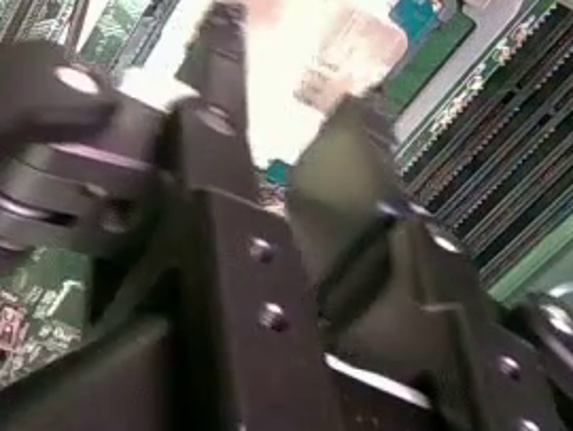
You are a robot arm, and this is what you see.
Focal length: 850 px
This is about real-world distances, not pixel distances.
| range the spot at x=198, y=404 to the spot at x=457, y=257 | 5.8cm |
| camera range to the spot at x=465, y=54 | 17.5cm |
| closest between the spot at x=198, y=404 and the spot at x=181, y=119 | the spot at x=198, y=404 |
